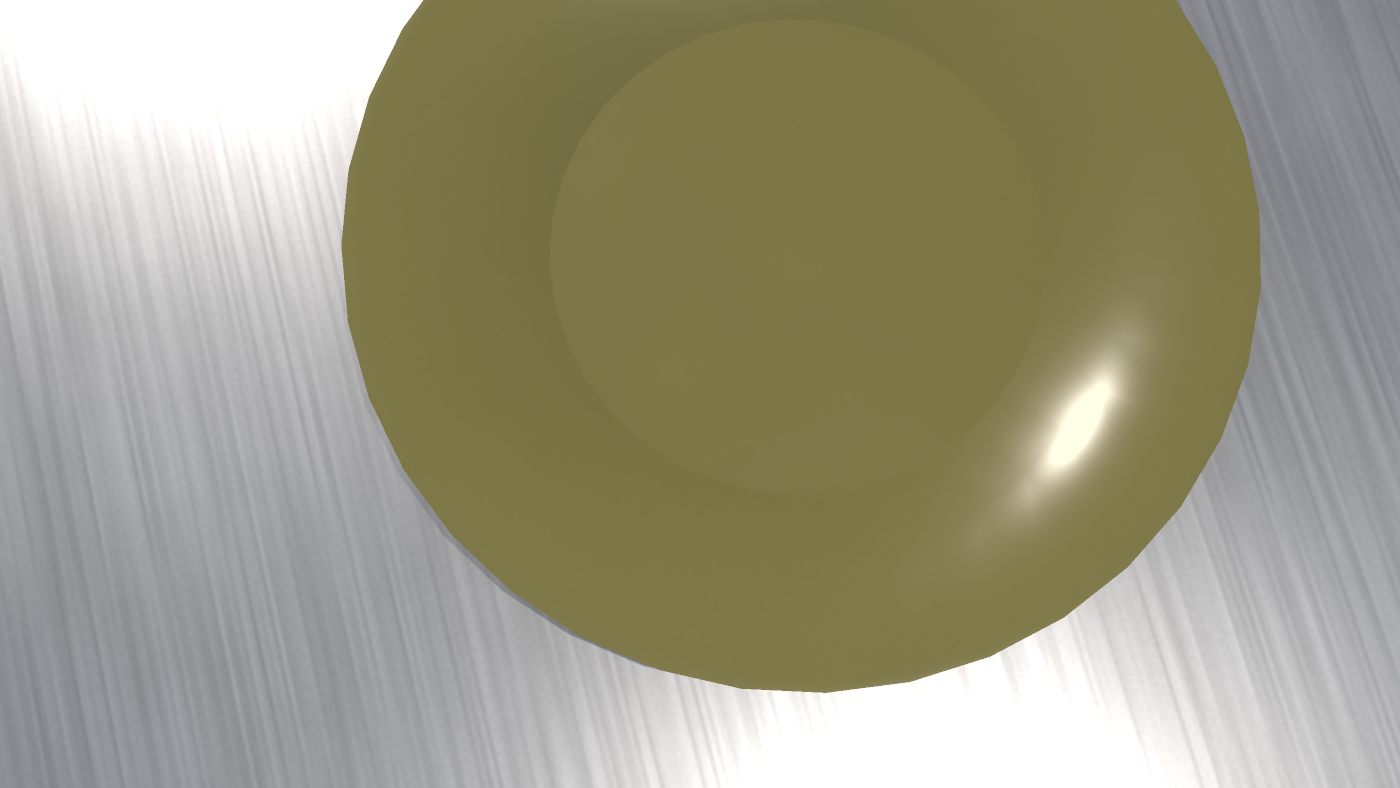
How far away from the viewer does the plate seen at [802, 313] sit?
31.0 centimeters

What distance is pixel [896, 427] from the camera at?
30.6 centimeters

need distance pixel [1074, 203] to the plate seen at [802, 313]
5.0 centimeters

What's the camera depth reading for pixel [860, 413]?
30.6 centimeters

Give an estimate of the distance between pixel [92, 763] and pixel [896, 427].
14.4 centimeters

